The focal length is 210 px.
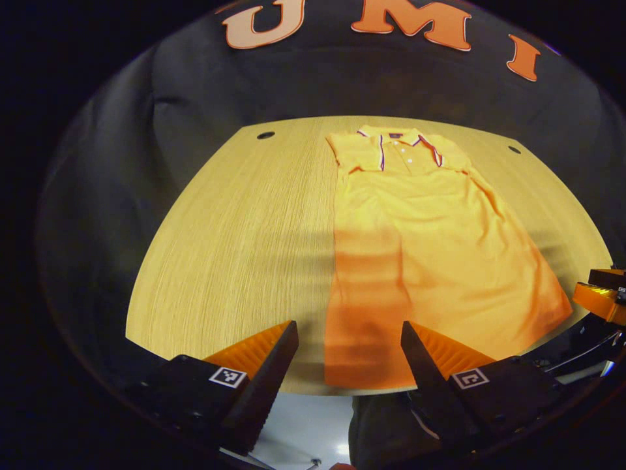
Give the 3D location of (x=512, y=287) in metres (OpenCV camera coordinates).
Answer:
(0.243, 0.075, 0.161)

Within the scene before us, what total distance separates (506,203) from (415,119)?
0.49 metres

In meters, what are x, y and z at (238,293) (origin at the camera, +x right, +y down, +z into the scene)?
(-0.095, 0.081, 0.242)

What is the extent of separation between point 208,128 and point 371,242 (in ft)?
2.48

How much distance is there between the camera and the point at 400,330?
6.93 inches

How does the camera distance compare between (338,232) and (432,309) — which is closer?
(432,309)

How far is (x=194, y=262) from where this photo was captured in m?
0.29

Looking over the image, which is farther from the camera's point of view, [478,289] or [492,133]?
[492,133]

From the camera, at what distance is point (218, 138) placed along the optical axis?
0.67 metres

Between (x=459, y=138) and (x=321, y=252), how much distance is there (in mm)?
566

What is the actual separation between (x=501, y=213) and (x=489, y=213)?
23 mm

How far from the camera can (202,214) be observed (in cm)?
35.8

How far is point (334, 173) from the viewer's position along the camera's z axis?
368mm

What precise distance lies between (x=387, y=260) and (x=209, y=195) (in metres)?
0.37

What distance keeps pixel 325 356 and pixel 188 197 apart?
44.7 centimetres

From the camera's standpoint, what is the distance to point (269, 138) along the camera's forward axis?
1.820 feet

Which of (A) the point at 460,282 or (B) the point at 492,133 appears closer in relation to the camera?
(A) the point at 460,282

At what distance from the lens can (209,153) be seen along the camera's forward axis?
2.326 feet

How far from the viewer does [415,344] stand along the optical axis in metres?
0.10

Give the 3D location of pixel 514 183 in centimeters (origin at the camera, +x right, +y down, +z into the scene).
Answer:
(43.3, -13.9, 28.4)

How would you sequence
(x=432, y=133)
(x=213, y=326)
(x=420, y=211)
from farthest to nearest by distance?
(x=432, y=133) → (x=420, y=211) → (x=213, y=326)

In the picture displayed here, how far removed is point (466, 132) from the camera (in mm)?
472

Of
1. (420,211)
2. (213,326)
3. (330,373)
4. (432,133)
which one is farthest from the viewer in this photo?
(432,133)
